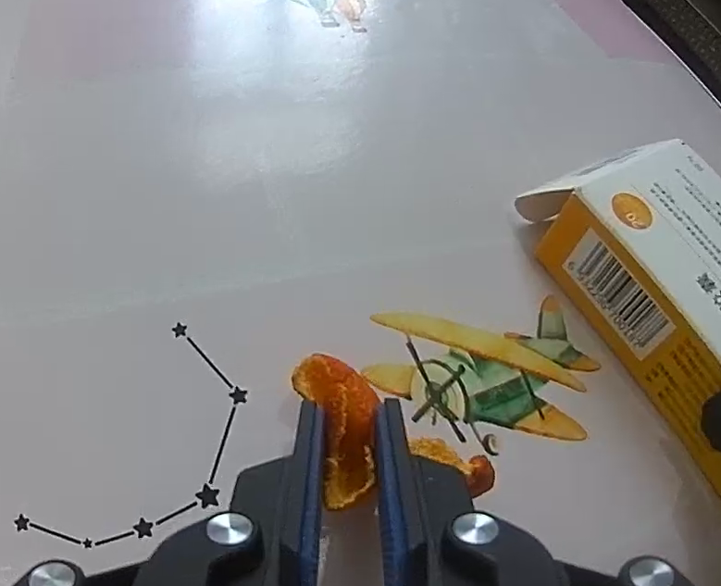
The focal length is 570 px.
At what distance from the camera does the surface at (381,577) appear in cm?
12.0

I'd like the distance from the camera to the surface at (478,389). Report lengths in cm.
15.1

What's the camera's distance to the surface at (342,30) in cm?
23.2

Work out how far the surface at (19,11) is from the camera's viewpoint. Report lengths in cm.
21.2

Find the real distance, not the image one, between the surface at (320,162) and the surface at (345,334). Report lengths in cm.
6.4

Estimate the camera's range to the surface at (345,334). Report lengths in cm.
15.3

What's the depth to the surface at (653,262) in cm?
14.5

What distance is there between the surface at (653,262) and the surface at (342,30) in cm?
16.5

